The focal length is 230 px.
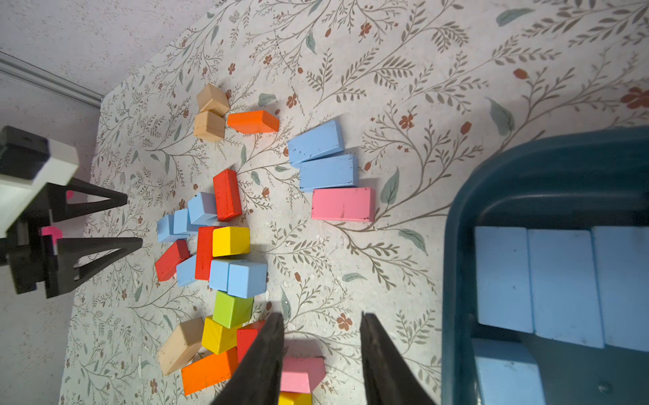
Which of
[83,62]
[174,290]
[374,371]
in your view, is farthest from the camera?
[83,62]

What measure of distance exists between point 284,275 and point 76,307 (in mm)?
572

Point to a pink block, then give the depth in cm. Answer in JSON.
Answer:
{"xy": [301, 373], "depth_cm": 19.4}

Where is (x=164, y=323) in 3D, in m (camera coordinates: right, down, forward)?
(-0.237, 0.176, 0.340)

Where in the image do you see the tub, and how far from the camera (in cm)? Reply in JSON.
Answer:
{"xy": [457, 225], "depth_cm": 12.3}

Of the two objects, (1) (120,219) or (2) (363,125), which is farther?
(1) (120,219)

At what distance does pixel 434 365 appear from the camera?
17.3 cm

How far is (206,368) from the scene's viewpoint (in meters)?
0.27

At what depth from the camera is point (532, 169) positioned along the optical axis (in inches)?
5.25

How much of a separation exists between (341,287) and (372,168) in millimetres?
111

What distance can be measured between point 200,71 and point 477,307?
0.48m

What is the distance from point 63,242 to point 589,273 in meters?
0.43

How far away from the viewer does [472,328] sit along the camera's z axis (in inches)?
6.18

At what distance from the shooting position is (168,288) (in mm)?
347

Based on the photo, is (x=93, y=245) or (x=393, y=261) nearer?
(x=393, y=261)

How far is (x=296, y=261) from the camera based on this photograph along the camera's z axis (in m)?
0.24

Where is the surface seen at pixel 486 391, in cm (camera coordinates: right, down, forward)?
(9.5, 10.4, 13.1)

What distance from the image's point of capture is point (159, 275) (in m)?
0.34

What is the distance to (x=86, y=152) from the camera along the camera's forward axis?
0.59m
